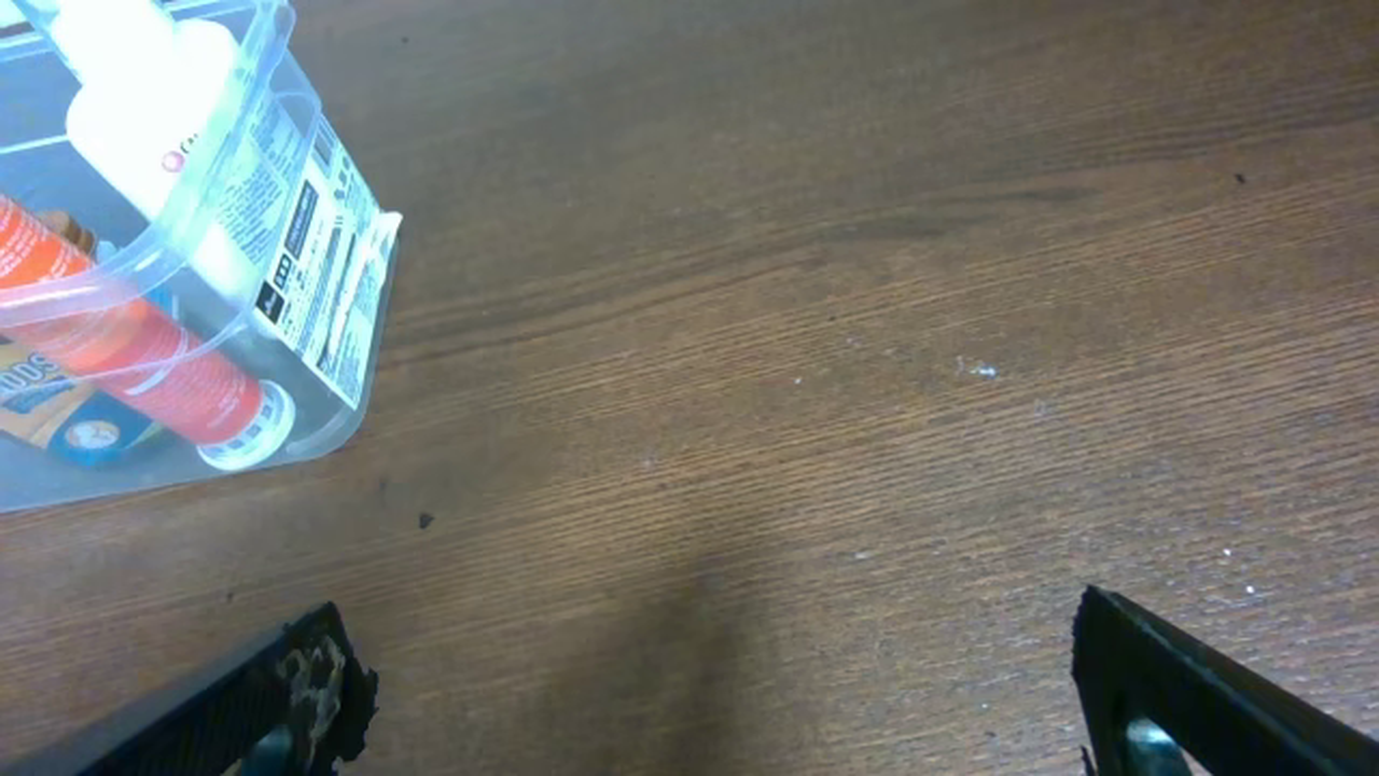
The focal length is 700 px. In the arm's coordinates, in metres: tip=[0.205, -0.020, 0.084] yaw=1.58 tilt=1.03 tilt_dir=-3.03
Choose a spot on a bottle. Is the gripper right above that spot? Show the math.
Bottle: pixel (121, 345)
Spot straight below the gripper: (746, 739)
Error right in the picture ≈ -0.153 m
Error up in the picture ≈ 0.083 m
Picture right, in the arm's axes = (cos(yaw), sin(yaw)) = (cos(1.58), sin(1.58)) = (-0.009, 1.000)
Picture up, in the arm's axes = (-sin(yaw), cos(yaw)) = (-1.000, -0.009)
Move = error right × picture right + error up × picture up = -0.153 × (-0.009, 1.000) + 0.083 × (-1.000, -0.009) = (-0.082, -0.154) m
Goal = tip + move = (0.205, -0.020) + (-0.082, -0.154) = (0.123, -0.174) m
Length of the move = √((-0.082)² + (-0.154)²) = 0.174 m
Lined up (within 0.02 m)? 0.174 ≥ 0.02, so no
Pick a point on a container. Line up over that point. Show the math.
Container: pixel (294, 330)
Spot straight below the gripper: (746, 739)
Error right in the picture ≈ -0.127 m
Error up in the picture ≈ 0.104 m
Picture right, in the arm's axes = (cos(yaw), sin(yaw)) = (cos(1.58), sin(1.58)) = (-0.009, 1.000)
Picture up, in the arm's axes = (-sin(yaw), cos(yaw)) = (-1.000, -0.009)
Move = error right × picture right + error up × picture up = -0.127 × (-0.009, 1.000) + 0.104 × (-1.000, -0.009) = (-0.103, -0.128) m
Goal = tip + move = (0.205, -0.020) + (-0.103, -0.128) = (0.102, -0.148) m
Length of the move = √((-0.103)² + (-0.128)²) = 0.164 m
Lined up before moving (within 0.02 m)? 0.164 ≥ 0.02, so no
